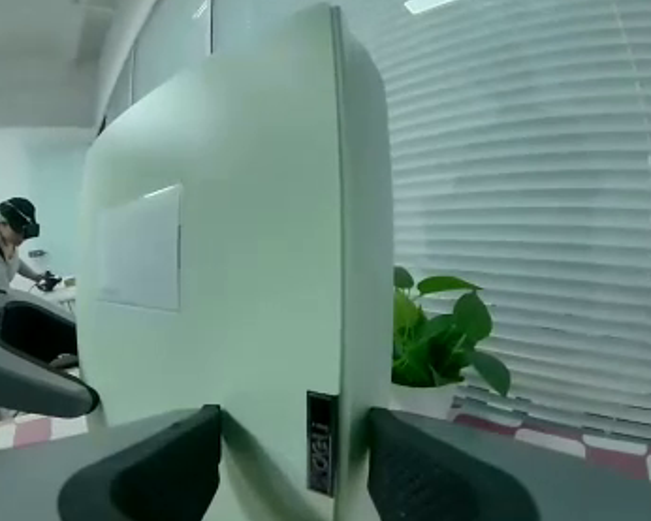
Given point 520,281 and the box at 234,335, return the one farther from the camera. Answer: I think point 520,281.
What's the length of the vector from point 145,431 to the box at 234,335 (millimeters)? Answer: That's roughly 43 millimeters.
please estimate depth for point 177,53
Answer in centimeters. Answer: I'd estimate 94.3 centimeters.
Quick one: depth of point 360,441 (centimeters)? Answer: Roughly 8.5 centimeters.
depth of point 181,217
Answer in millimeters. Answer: Point 181,217 sits about 105 millimeters away.
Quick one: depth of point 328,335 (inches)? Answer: Somewhere near 3.3 inches.
